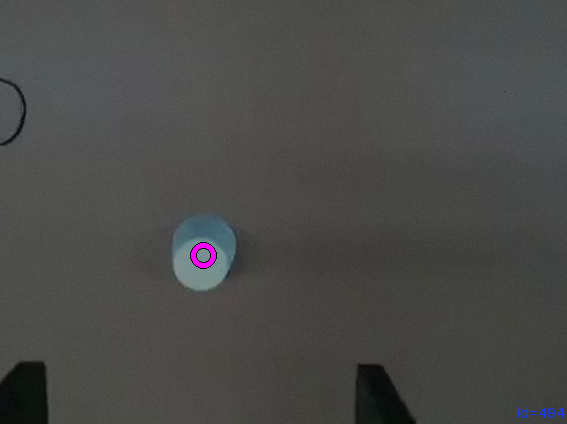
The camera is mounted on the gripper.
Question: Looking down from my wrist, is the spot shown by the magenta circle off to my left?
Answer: yes

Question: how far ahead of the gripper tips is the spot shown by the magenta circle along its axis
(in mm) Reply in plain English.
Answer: Along the tool axis, the spot shown by the magenta circle sits beyond the tool tip by 391 millimeters.

